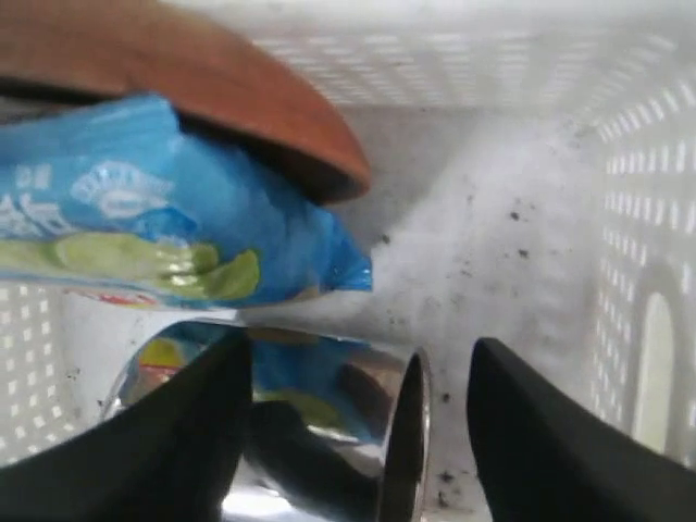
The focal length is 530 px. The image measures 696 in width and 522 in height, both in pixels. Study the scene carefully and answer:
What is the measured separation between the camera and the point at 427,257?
0.168 meters

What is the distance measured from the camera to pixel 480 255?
16.2cm

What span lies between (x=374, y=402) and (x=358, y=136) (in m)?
0.082

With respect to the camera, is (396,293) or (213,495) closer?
(213,495)

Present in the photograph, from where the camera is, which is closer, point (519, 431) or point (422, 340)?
point (519, 431)

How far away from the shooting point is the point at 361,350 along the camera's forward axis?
0.492 feet

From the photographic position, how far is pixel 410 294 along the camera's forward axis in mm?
172

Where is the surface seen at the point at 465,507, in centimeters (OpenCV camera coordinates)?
(3.9, 8.7, 17.6)

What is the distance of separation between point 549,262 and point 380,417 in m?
0.067

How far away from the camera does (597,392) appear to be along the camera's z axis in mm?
156

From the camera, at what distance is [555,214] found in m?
0.154

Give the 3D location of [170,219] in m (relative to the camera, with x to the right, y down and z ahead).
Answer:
(-0.027, -0.003, 0.083)

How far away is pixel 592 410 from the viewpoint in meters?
0.158

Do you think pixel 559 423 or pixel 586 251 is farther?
pixel 586 251

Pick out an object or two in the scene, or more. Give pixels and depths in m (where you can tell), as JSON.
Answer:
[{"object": "blue chips packet", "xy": [164, 240], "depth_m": 0.085}, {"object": "basket", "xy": [642, 218]}, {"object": "steel cup", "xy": [327, 425], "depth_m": 0.129}, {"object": "brown plate", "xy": [219, 76]}]

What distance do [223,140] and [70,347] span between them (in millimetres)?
174

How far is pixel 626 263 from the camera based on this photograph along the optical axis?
14.9 centimetres

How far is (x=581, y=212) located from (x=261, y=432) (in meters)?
0.104
